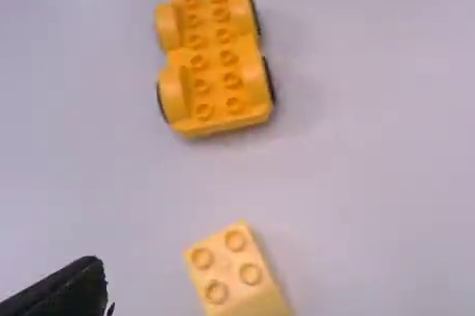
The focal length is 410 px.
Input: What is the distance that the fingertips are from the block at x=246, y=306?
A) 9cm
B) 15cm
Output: A)
